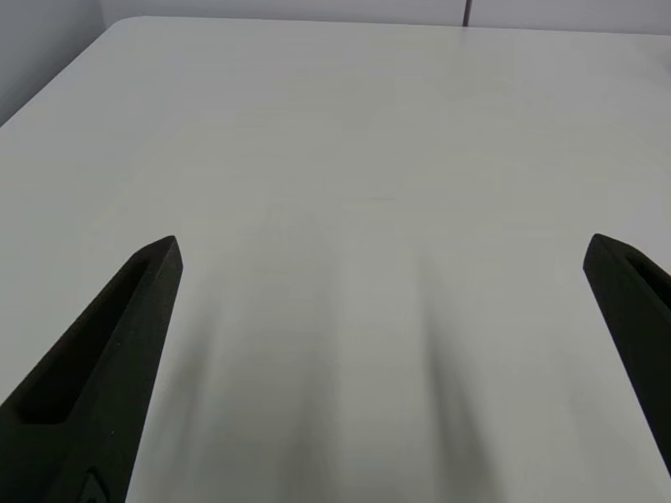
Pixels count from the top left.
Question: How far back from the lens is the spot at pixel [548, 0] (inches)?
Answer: 23 in

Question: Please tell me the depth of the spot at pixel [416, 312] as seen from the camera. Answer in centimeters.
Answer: 25 cm

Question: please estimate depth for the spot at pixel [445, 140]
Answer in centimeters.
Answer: 39 cm

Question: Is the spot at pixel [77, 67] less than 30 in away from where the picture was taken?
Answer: yes

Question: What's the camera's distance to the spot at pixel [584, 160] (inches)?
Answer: 15 in

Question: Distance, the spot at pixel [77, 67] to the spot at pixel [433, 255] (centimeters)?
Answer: 38 cm

